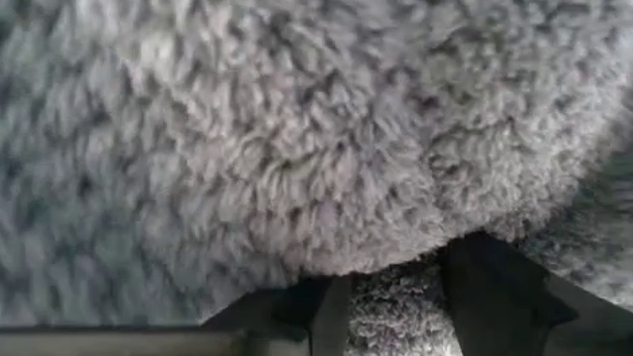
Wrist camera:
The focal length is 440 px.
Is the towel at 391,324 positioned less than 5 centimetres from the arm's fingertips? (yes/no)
yes

